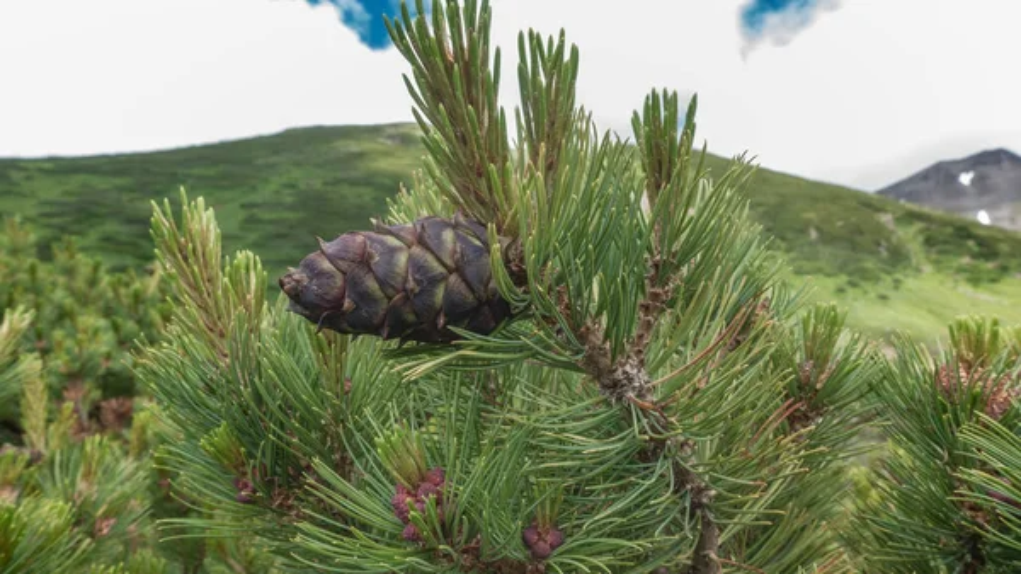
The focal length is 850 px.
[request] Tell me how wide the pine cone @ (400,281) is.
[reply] I'd put it at 2.4 cm.
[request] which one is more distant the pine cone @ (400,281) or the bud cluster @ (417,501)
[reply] I think the bud cluster.
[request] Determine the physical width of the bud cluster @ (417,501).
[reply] I'd say 1.3 cm.
